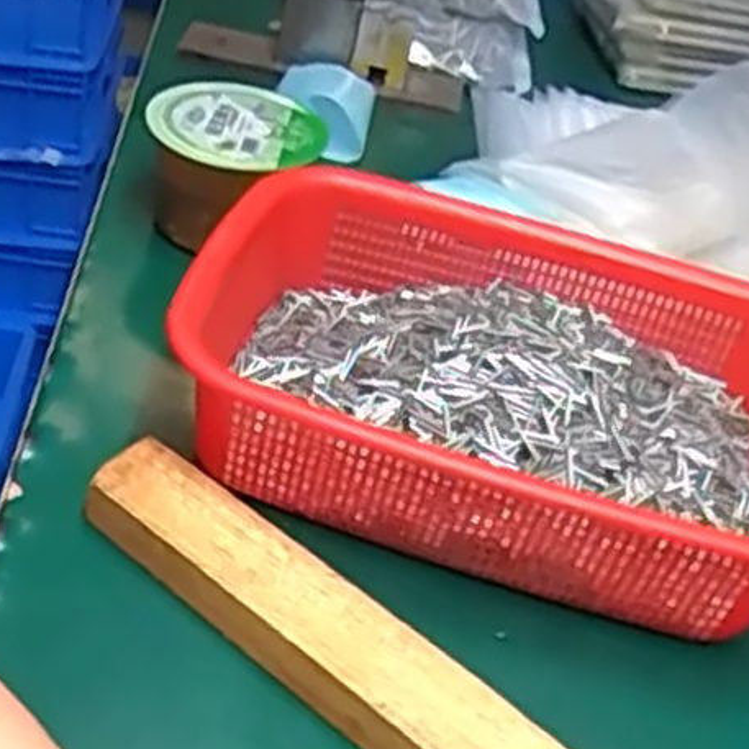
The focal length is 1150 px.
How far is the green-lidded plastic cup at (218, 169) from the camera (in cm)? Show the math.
Edges: (148, 133), (328, 133)
Physical size ≈ 10.3 cm
Size in pixels = 328 - 148 = 180 px
Depth = focal length * physical size / size in pixels = 1150 * 10.3 / 180 = 65.8 cm
